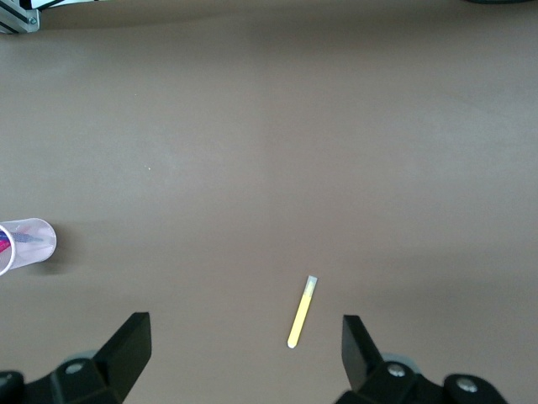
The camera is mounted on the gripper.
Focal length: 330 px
Prompt: Estimate how far from the lens the yellow pen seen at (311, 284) is. Measure in m. A rough figure will do. Number only.
Response: 0.58

Prompt: left or right of the jaws: the yellow pen
Response: right

